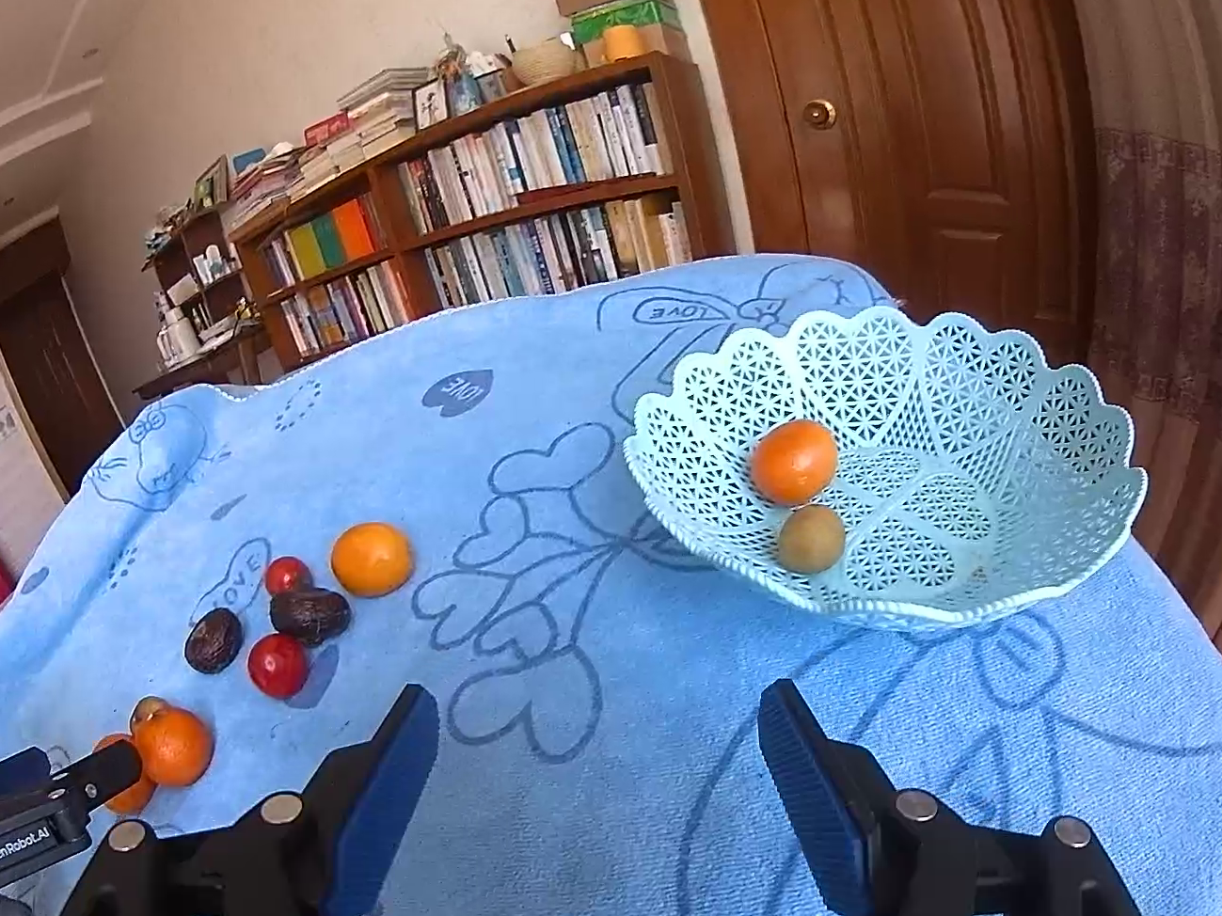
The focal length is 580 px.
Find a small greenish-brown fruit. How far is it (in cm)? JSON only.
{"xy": [812, 539], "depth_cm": 21.0}
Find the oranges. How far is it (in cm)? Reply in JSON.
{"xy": [174, 746], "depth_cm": 19.0}
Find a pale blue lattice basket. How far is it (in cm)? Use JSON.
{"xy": [1019, 410], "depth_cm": 21.9}
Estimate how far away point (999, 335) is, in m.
0.225
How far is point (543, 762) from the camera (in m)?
0.184
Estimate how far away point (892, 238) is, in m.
1.029
